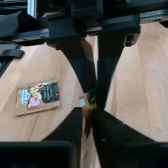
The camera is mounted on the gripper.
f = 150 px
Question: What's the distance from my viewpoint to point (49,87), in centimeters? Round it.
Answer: 27 centimeters

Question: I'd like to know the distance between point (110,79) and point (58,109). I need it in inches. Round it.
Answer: 5 inches

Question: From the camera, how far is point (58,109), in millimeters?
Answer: 240 millimeters

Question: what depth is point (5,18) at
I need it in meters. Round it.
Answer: 0.12 meters

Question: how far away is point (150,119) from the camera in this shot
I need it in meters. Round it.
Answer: 0.22 meters

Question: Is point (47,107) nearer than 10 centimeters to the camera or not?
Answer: No

